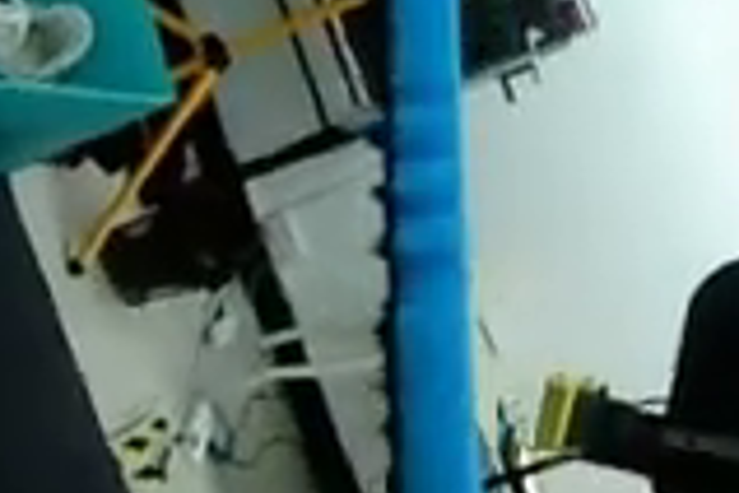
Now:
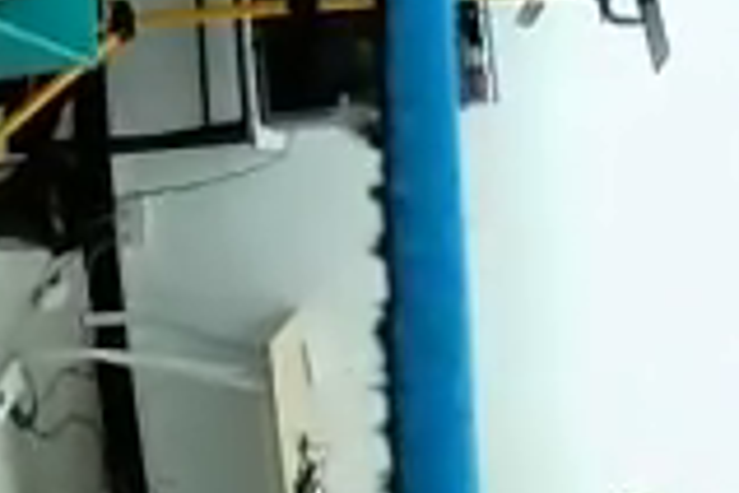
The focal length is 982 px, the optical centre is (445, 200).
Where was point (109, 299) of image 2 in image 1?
[279, 319]
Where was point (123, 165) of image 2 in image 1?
[257, 188]
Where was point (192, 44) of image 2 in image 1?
[290, 55]
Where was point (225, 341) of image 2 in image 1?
hidden
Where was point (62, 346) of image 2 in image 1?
[244, 375]
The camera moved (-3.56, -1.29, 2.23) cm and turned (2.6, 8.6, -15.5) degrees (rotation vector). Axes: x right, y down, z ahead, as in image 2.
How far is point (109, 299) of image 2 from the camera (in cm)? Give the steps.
In image 1: (279, 319)
Lens distortion: too large to triangulate
Estimated depth: about 313.2 cm
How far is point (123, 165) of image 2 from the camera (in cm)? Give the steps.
In image 1: (257, 188)
Lens distortion: too large to triangulate
Estimated depth: about 314.3 cm
